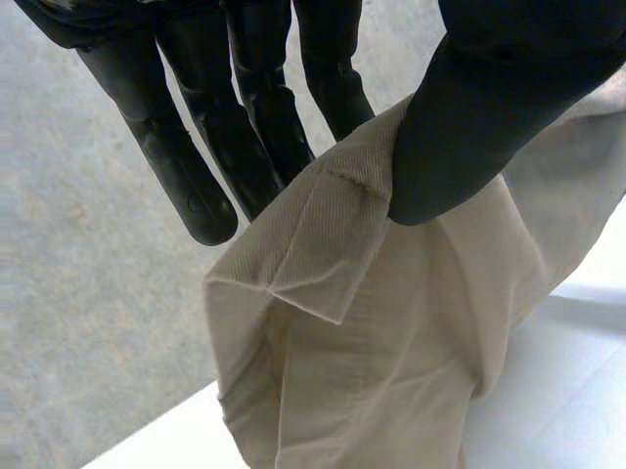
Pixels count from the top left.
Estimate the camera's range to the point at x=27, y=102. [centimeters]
Maybe 63.6 cm.

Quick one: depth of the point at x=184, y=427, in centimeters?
It's roughly 65.7 cm from the lens.

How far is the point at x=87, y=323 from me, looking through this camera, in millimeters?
Close to 681 mm.

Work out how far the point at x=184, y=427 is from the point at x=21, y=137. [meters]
~0.562 m

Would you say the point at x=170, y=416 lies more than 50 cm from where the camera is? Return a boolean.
true

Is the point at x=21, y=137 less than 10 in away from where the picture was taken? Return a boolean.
false

